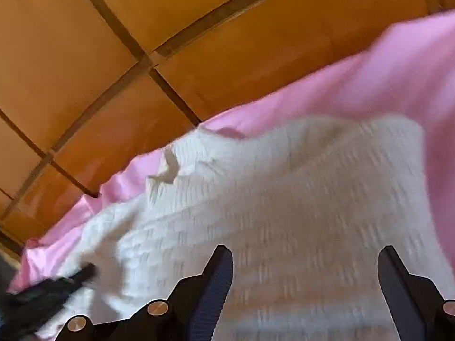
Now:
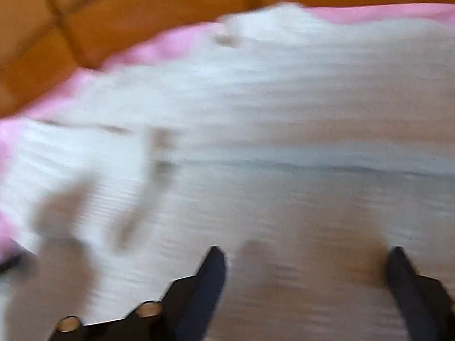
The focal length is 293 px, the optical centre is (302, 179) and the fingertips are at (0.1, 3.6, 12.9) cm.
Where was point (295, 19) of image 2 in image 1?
[207, 145]
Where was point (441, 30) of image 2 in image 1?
[322, 129]
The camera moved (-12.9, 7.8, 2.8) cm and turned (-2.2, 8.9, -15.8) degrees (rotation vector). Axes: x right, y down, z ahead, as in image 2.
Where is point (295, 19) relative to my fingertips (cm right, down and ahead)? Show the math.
Same point in image 1: (207, 145)
Lens distortion: significant, but it mostly cancels in the depth
Without the rotation = (207, 145) rotated by (2.2, -8.9, 15.8) degrees = (169, 98)
Shift in x = 169 - 295 = -126 px
Pixels from centre = 169 - 302 = -133 px
Depth = (focal length * move right - pixels from centre * move ahead) / shift = (293 * (-12.9) - (-133) * 2.8) / (-126) = (-3779.7 - (-372.4)) / (-126) = -3407.3 / (-126) = 27.0 cm
Right of the camera ≈ -0.8 cm
Down from the camera ≈ -16.5 cm
Offset = (right, down, depth) - fingertips = (-0.8, -16.5, 27.0) - (0.1, 3.6, 12.9) = (-0.9, -20.1, 14.1) cm
Between the fingers? no
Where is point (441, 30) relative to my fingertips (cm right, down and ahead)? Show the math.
Same point in image 1: (322, 129)
Lens distortion: too large to triangulate
Depth ≈ 21.9 cm
Right of the camera ≈ 12.6 cm
Down from the camera ≈ -13.5 cm
Offset = (right, down, depth) - fingertips = (12.6, -13.5, 21.9) - (0.1, 3.6, 12.9) = (12.5, -17.1, 9.0) cm
Between the fingers? no
